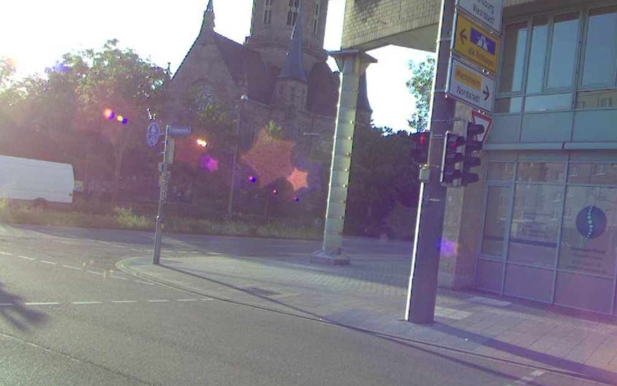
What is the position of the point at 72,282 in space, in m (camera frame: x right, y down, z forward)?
(-4.25, 1.56, 11.30)

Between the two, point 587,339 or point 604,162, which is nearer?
point 587,339

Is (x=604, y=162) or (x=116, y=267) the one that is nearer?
(x=604, y=162)

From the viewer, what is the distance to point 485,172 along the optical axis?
1576 cm

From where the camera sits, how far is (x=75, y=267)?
13.5 meters

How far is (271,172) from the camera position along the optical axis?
62.3 metres

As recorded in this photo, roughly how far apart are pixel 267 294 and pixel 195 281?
1948 millimetres

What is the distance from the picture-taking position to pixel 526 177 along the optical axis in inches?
636

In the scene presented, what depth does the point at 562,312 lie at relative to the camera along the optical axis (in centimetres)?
1309

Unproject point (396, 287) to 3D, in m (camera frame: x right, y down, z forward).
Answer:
(2.18, 2.24, 15.07)

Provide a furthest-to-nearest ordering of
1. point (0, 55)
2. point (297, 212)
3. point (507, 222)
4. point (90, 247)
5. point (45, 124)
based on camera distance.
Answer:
1. point (0, 55)
2. point (297, 212)
3. point (45, 124)
4. point (90, 247)
5. point (507, 222)

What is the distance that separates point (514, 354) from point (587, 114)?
720cm

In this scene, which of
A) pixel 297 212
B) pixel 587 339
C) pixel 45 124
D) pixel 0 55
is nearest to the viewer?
pixel 587 339

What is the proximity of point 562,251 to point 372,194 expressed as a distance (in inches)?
2193

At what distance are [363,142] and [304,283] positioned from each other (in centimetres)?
5856

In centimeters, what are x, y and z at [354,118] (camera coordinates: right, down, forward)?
(153, -233, 2040)

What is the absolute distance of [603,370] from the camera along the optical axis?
26.8ft

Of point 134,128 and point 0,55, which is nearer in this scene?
point 134,128

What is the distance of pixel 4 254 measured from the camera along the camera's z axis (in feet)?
46.9

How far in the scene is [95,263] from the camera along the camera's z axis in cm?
1532

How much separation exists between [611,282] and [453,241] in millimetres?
3891

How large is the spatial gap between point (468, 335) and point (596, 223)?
213 inches

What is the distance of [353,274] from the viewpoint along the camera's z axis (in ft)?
57.8
